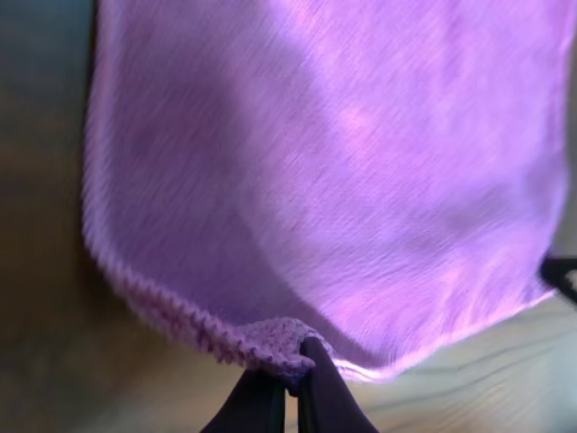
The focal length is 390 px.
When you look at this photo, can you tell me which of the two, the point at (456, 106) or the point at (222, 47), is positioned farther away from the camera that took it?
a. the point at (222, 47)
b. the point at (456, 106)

b

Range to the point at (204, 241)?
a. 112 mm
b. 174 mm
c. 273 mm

a

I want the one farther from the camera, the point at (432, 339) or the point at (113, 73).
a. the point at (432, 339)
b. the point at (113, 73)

a

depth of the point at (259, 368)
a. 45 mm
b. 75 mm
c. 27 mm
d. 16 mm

b

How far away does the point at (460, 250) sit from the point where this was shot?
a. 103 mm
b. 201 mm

b

